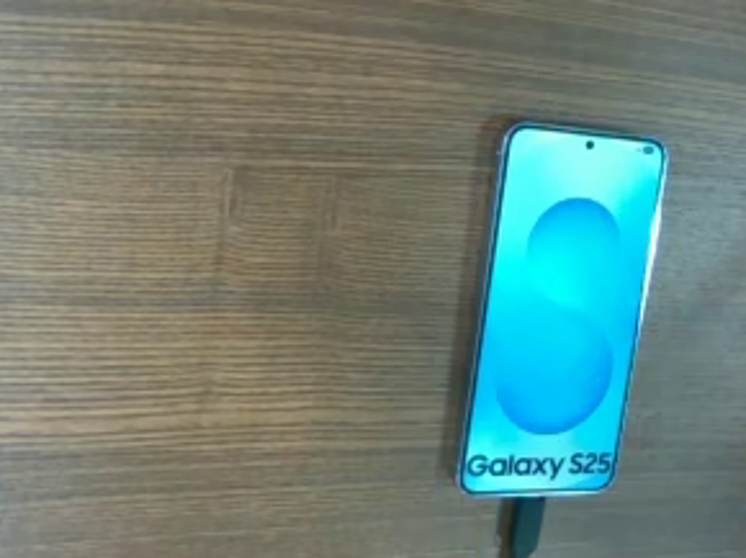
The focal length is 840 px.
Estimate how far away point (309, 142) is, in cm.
29.4
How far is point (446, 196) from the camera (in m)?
0.313
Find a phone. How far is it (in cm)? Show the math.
Location: (580, 176)
Opposite edges: (538, 495), (587, 131)
Apparent size = sqrt((587 - 538)**2 + (495 - 131)**2) = 367 px
Physical size ~ 14.6 cm
Distance = focal length * physical size / apparent size = 840 * 14.6 / 367 = 33.4 cm
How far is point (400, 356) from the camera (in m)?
0.316
